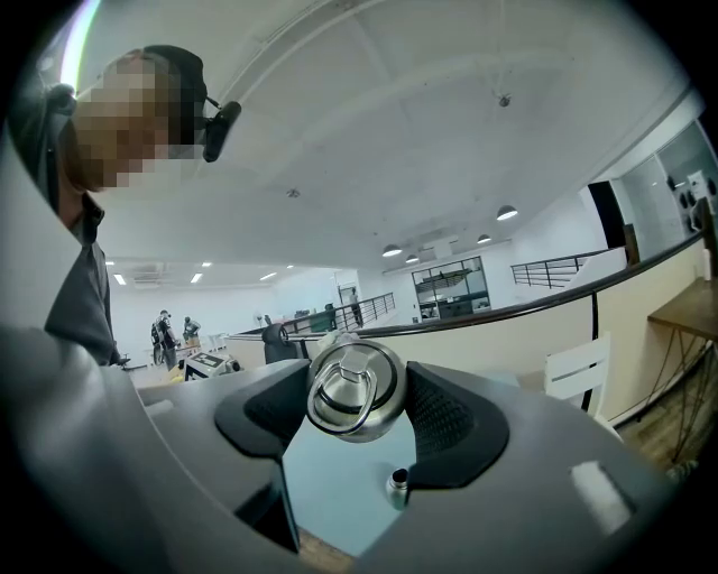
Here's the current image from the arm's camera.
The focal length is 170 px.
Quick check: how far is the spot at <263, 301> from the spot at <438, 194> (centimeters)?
Best guess: 643.0 cm.

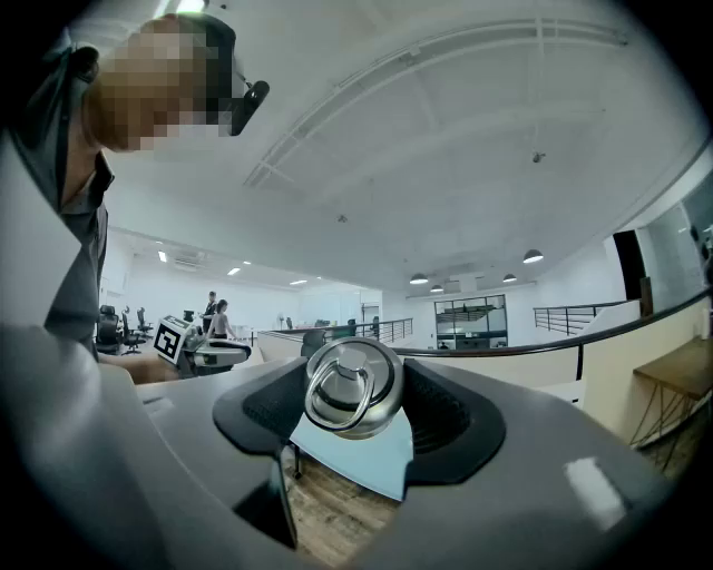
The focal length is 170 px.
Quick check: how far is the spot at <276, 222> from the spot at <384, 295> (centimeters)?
Best guess: 405.7 cm.

